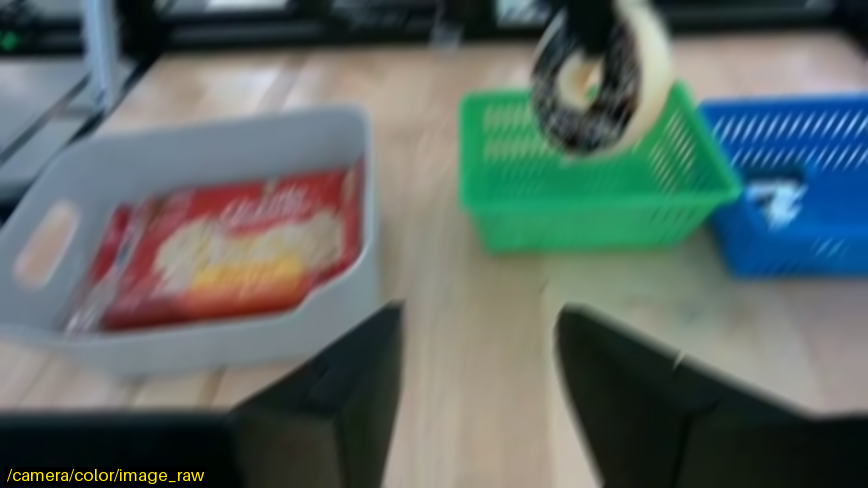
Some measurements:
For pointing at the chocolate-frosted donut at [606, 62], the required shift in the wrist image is up.
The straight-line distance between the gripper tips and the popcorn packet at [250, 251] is 18 centimeters.
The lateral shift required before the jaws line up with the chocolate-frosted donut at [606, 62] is 7 centimeters right.
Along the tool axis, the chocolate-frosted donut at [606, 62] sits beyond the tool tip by 14 centimeters.
